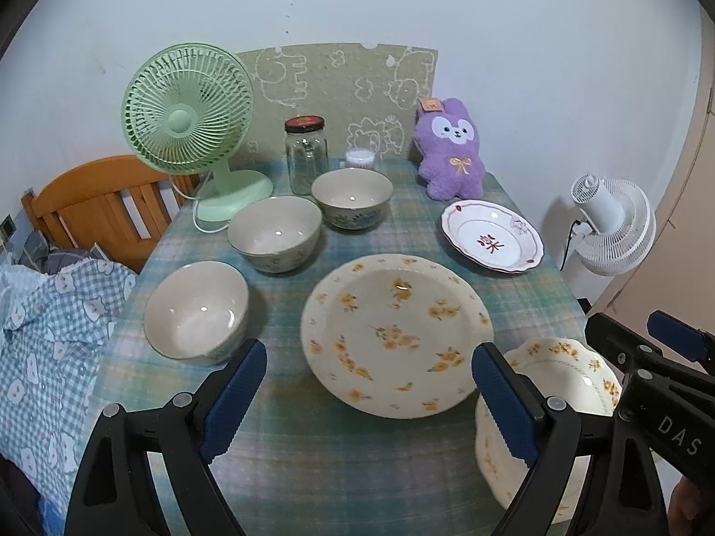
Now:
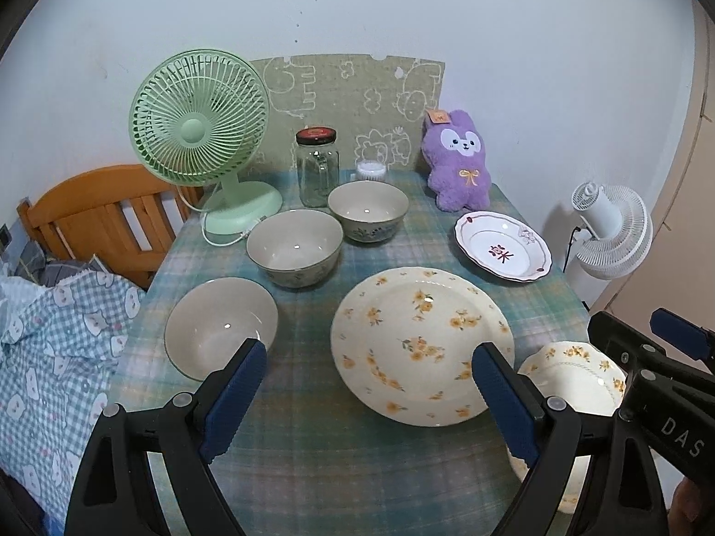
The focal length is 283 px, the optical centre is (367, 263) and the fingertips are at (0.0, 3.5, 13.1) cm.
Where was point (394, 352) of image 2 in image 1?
[366, 340]
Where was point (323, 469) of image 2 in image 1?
[287, 453]
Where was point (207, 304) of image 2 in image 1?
[184, 288]
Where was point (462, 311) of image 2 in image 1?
[441, 300]
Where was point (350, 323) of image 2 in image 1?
[322, 308]
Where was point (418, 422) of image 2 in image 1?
[381, 412]
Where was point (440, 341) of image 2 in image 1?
[416, 331]
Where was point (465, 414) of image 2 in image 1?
[432, 408]
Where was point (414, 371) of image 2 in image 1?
[386, 360]
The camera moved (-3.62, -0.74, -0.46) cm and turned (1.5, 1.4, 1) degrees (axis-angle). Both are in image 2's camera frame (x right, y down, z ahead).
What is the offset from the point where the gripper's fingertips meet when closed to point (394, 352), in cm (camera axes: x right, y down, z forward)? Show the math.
In image 1: (366, 340)
Lens distortion: small
Corrected for the turn = (366, 340) rotated by (-1.5, -1.4, -1) degrees = (360, 348)
Parallax in x = 360 - 394 = -34 px
Pixels from centre = 360 - 367 = -7 px
Depth = (focal length * move right - pixels from centre * move ahead) / parallax = (283 * (-3.62) - (-7) * (-0.46)) / (-34) = (-1024.46 - 3.22) / (-34) = -1027.68 / (-34) = 30.2 cm
Right of the camera ~ 3.0 cm
Down from the camera ~ 9.9 cm
From the fingertips = (right, down, depth) - fingertips = (3.0, 9.9, 30.2) - (0.0, 3.5, 13.1) = (3.0, 6.4, 17.1) cm
Between the fingers? no
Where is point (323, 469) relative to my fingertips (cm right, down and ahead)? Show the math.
In image 1: (287, 453)
Lens distortion: too large to triangulate
Depth ~ 21.1 cm
Right of the camera ~ -4.1 cm
Down from the camera ~ 19.2 cm
From the fingertips = (right, down, depth) - fingertips = (-4.1, 19.2, 21.1) - (0.0, 3.5, 13.1) = (-4.1, 15.7, 8.0) cm
Between the fingers? no
